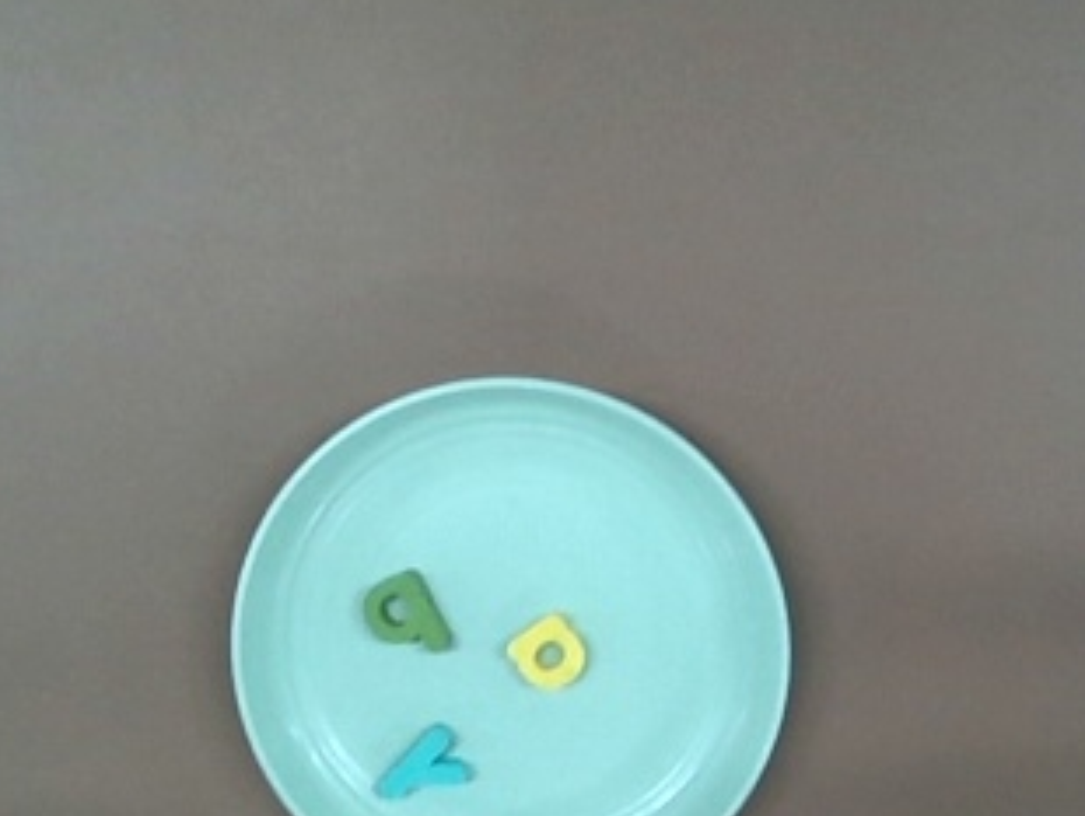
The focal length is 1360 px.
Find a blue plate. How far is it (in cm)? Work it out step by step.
Pixel: (533, 495)
Opposite edges: (232, 649), (789, 649)
Size in pixels = 789 - 232 = 557 px
Actual size ~ 19.9 cm
Depth = focal length * actual size / size in pixels = 1360 * 19.9 / 557 = 48.6 cm
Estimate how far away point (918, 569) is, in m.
0.504
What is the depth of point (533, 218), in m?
0.479
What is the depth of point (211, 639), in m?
0.510
